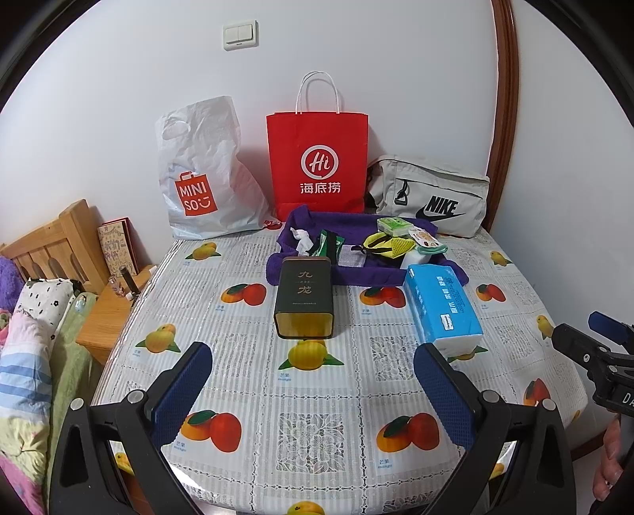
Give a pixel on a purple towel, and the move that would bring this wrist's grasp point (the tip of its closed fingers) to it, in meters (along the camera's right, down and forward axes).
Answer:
(356,273), offset (0.077, -0.038, 0.290)

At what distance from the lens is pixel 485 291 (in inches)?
16.30

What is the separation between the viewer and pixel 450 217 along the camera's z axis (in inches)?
21.38

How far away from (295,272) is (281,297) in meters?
0.05

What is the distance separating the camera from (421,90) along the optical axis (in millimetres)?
486

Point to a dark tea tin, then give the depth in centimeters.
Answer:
(304,303), 32.3 centimeters

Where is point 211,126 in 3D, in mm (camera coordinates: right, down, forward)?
(-195, -286, 373)

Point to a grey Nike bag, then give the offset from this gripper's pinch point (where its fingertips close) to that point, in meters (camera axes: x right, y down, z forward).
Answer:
(432, 198), offset (0.294, -0.224, 0.398)

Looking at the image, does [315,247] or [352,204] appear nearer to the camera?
[315,247]

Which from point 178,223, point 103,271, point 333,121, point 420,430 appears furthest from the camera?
point 103,271

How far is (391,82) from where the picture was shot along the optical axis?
1.569 ft

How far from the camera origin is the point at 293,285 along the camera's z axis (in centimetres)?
34.8

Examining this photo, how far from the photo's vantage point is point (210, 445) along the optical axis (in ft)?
0.73

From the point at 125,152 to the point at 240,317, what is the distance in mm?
674

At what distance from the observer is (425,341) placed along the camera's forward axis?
0.32 meters

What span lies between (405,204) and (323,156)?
229 millimetres

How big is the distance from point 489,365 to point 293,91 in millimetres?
725

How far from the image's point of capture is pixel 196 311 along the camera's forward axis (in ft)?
1.27

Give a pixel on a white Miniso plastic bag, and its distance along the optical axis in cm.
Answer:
(201, 178), 42.9 cm

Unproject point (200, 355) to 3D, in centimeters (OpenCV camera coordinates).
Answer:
(-5.0, 3.6, 9.6)

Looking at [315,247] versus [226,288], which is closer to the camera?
[226,288]

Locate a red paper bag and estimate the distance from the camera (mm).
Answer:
[317,166], 522 mm

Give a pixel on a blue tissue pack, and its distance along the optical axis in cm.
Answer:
(441, 307), 31.6 cm
